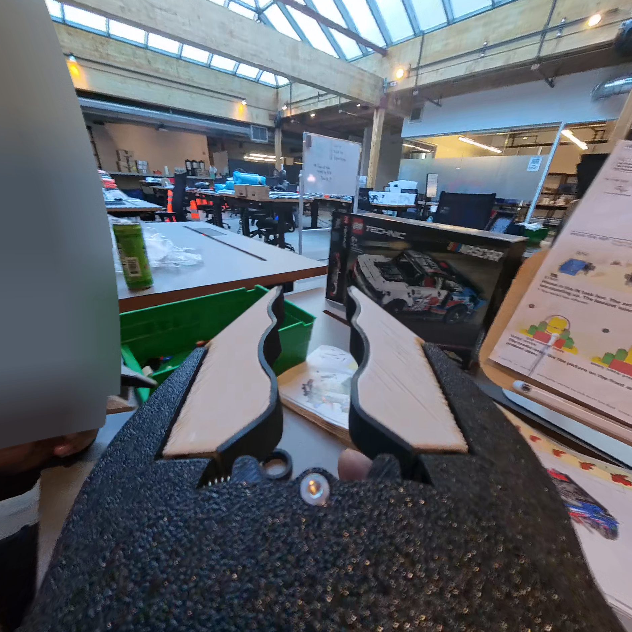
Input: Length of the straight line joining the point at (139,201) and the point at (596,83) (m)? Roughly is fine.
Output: 7.4m
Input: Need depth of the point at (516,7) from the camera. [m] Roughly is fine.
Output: 4.5m
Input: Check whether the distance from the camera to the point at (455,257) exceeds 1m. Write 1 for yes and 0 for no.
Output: 0
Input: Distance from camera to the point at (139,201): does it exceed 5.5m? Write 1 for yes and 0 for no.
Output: 0
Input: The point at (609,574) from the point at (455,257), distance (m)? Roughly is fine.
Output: 0.4m
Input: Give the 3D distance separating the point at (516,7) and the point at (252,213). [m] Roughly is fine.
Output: 5.6m
